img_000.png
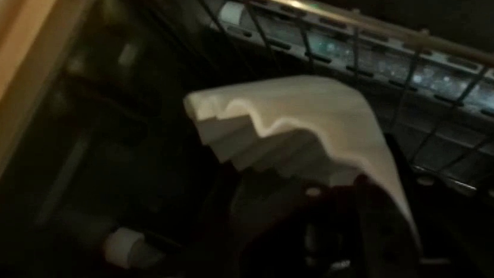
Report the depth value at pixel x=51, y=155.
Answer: 17.0cm
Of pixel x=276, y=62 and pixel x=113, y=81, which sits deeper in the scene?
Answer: pixel x=276, y=62
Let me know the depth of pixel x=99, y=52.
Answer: 17.0cm
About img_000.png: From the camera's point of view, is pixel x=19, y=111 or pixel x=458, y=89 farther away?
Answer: pixel x=458, y=89
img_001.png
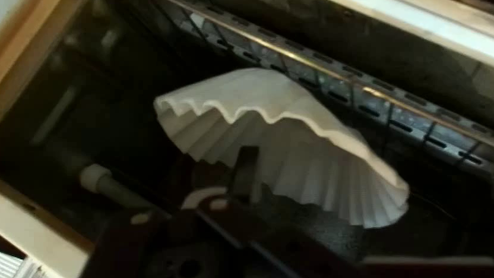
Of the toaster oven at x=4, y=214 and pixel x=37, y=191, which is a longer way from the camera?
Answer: pixel x=37, y=191
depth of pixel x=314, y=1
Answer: 24.2cm
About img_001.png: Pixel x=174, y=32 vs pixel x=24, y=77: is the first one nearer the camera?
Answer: no
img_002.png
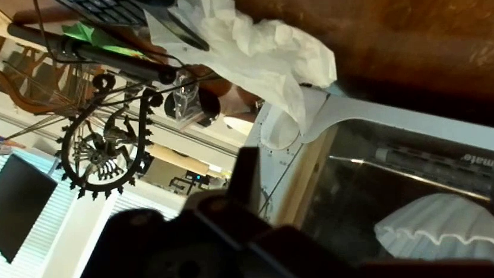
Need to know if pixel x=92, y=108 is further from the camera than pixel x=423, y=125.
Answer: yes
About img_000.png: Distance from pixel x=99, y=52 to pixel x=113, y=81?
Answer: 1.7cm
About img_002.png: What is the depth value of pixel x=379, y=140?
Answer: 39.0cm
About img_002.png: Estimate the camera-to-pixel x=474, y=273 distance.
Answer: 9.0cm
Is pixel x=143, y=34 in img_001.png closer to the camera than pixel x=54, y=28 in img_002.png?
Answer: yes
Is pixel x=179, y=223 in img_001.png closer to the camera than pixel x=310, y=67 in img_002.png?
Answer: yes
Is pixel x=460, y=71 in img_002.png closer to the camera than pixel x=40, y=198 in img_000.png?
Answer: no
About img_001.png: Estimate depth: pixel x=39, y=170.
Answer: 27.8cm
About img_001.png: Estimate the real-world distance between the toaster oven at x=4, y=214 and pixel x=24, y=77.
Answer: 7.3cm
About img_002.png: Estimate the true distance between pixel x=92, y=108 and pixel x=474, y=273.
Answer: 63.6cm
